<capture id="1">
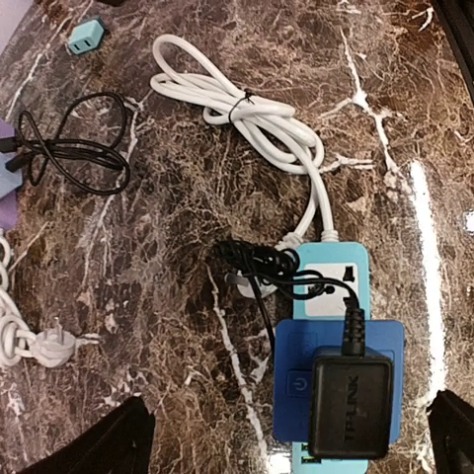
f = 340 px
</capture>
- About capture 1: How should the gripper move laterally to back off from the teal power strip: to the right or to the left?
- Left.
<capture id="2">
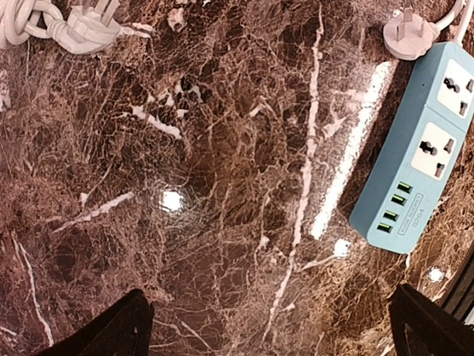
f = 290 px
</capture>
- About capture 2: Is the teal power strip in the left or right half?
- Right.
